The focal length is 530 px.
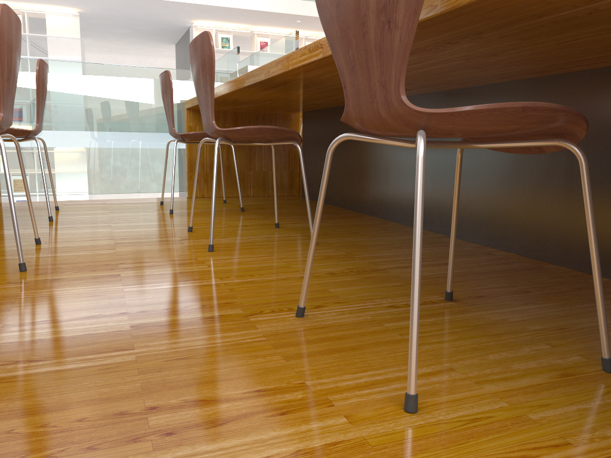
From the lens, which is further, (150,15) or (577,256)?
(150,15)

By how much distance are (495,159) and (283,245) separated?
0.78 meters

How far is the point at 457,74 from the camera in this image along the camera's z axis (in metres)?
1.57

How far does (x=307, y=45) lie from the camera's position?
1.40 m

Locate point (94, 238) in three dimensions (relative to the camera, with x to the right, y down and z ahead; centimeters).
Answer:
(-76, 3, 192)

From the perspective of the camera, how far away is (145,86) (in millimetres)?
3226

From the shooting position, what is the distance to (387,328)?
1.01m

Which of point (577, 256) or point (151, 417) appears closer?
point (151, 417)

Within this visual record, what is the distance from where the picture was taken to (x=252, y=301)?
1170mm

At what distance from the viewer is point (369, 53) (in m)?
0.80

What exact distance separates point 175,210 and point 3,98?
1.33 metres

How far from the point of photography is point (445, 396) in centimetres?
74

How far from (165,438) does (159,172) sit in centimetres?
288

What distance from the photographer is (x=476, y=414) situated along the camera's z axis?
69 centimetres

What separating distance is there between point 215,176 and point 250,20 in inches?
300

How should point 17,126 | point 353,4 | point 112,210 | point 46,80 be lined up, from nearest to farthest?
point 353,4 < point 46,80 < point 112,210 < point 17,126

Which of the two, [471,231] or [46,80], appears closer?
[471,231]

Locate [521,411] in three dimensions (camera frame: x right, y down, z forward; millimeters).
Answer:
(284, 241, 696)

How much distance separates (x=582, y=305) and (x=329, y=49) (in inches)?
32.5

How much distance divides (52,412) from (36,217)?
1.99 m

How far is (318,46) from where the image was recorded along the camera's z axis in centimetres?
133

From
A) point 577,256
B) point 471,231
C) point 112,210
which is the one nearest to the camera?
point 577,256

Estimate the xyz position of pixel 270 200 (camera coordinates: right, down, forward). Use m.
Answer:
(-0.22, -0.18, 3.29)
